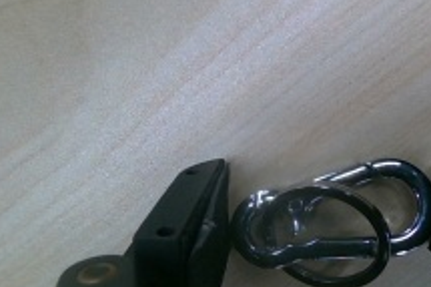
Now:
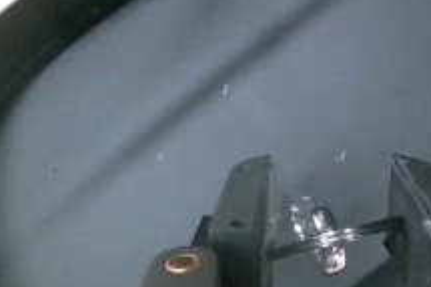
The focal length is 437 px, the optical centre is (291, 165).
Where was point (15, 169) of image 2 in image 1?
out of view
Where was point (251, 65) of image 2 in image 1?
out of view
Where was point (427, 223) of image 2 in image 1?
on the gripper
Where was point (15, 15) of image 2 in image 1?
out of view
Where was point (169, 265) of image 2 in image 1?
on the gripper
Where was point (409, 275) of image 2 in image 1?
on the gripper
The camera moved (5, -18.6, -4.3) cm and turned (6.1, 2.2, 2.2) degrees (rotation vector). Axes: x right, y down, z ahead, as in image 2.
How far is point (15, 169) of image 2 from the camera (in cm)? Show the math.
Match in image 1: out of view, so can't triangulate
Depth ≈ 15.2 cm
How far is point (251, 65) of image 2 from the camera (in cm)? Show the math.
Match in image 1: out of view, so can't triangulate
Depth ≈ 15.7 cm
